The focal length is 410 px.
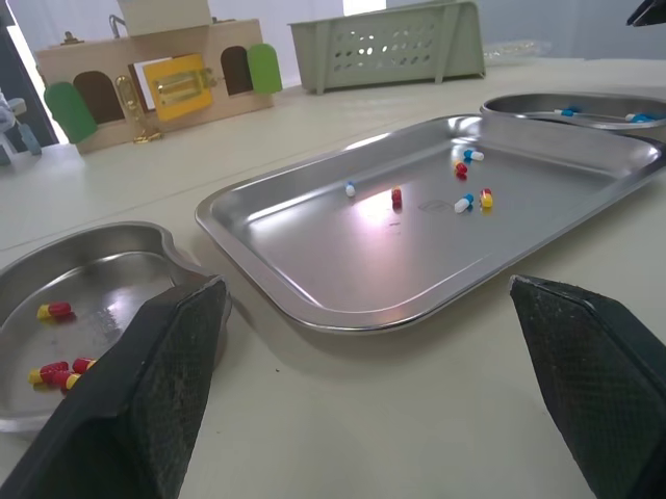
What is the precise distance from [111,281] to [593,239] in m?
0.293

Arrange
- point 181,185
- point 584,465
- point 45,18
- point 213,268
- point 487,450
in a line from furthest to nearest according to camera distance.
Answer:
point 45,18
point 181,185
point 213,268
point 487,450
point 584,465

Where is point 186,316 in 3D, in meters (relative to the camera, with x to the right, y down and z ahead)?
(-0.029, 0.012, 0.076)

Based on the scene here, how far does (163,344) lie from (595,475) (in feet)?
0.253

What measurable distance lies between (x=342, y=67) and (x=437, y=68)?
0.517 ft

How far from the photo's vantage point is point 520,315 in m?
0.099

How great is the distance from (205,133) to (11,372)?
44.2 cm

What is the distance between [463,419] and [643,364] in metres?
0.096

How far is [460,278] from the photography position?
0.180 m

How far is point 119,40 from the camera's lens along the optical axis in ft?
1.731

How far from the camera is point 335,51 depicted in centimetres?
68.0

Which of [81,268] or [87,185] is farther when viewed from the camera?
[87,185]

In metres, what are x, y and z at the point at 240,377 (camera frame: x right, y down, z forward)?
(-0.041, 0.053, 0.170)

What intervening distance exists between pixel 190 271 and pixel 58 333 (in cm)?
8.4

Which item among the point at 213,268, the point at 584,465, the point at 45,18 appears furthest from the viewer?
the point at 45,18

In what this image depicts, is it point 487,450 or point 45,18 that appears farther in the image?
point 45,18

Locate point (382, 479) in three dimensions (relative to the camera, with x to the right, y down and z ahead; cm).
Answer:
(1.3, 7.4, 13.1)

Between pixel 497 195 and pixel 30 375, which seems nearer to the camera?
pixel 30 375

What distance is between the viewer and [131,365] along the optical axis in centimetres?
6.1

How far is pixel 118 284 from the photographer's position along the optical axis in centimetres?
25.3

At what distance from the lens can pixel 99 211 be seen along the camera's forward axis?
0.364 m

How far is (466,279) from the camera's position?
17.9cm

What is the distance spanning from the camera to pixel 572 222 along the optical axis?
0.201 meters
